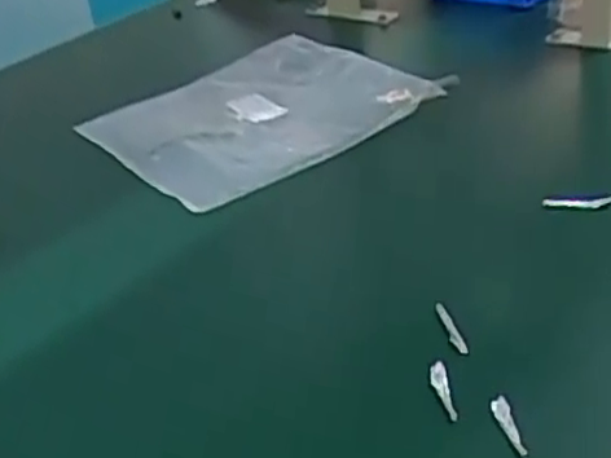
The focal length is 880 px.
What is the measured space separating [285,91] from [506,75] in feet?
0.72

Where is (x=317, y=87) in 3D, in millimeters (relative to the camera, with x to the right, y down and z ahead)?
(12, -142, 889)

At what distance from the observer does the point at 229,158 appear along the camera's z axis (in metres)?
0.80

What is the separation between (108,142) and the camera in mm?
860

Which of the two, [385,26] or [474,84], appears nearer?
[474,84]

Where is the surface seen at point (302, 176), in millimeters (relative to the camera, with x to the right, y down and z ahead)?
(-3, -45, 763)

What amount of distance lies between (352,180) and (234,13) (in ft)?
1.78

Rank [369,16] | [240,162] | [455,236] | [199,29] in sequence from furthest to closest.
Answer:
[199,29] → [369,16] → [455,236] → [240,162]

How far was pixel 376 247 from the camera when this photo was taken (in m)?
0.88

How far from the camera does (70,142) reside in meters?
0.88

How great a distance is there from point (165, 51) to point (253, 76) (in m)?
0.39

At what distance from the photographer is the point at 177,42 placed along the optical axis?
1.27 meters

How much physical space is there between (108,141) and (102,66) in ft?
1.65

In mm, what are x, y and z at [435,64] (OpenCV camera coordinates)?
(129, -164, 890)

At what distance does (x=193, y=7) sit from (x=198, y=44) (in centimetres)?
5.2

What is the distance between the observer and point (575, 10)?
3.129 ft

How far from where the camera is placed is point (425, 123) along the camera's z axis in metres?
0.83

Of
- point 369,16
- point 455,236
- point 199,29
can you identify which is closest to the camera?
point 455,236

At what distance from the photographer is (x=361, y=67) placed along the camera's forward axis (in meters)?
0.89

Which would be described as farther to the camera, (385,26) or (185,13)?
(185,13)

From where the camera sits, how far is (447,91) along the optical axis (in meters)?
0.84

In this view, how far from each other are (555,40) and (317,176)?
31.8 cm

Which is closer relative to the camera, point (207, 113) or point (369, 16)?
point (207, 113)
